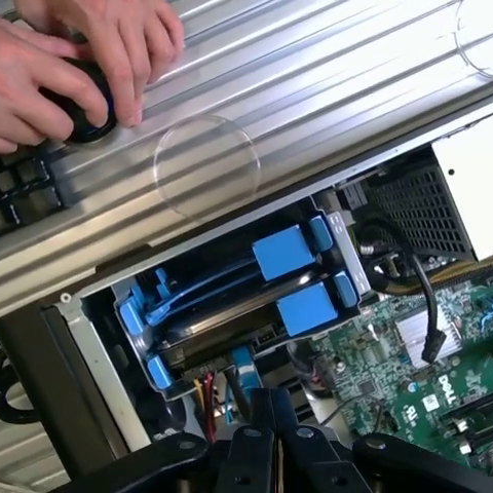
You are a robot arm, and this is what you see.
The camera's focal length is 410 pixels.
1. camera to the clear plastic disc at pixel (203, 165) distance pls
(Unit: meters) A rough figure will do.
0.36 metres
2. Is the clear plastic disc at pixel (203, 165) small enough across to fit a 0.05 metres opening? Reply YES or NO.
NO
